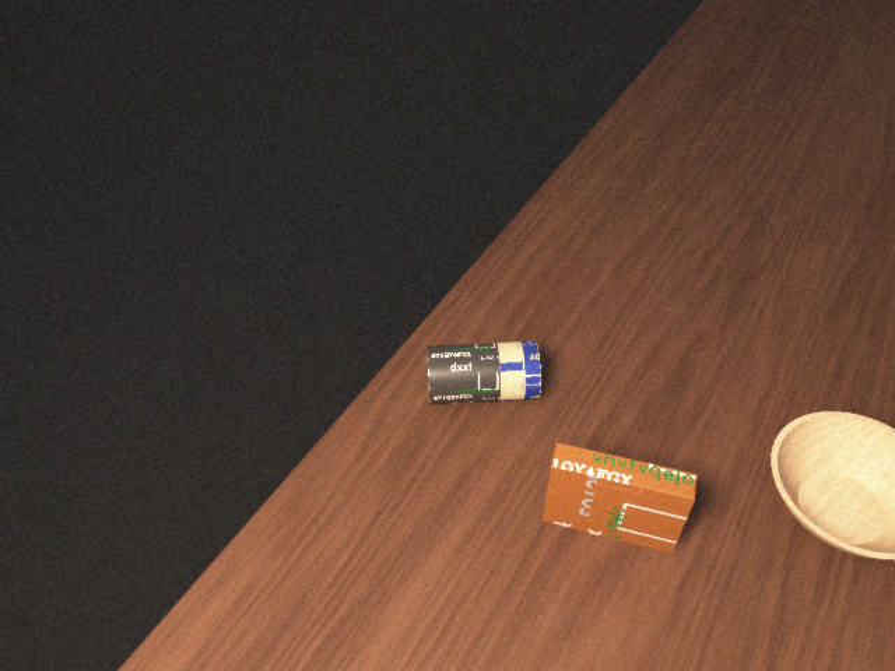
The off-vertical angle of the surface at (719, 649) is 90°.
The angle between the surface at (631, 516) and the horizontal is 90°.
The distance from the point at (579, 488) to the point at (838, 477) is 14.6 cm.
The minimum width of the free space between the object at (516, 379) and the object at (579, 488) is 5.6 cm.
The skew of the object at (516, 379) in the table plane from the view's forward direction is 87°.
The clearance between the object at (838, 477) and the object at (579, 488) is 4.4 cm.
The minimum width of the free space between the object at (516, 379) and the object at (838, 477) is 11.9 cm.
